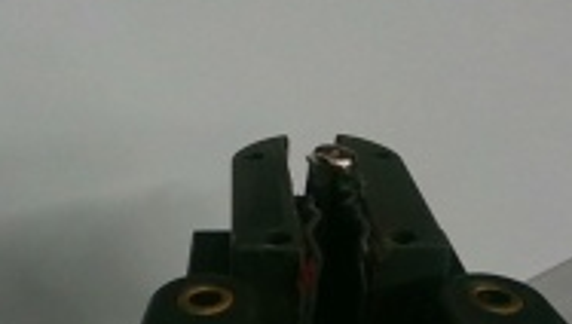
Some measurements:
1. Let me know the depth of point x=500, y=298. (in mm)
74 mm
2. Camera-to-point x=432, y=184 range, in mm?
204 mm
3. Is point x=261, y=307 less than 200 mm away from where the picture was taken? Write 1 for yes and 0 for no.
1
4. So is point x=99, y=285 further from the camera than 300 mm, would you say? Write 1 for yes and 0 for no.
0
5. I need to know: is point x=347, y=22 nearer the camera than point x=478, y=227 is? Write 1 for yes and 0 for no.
0
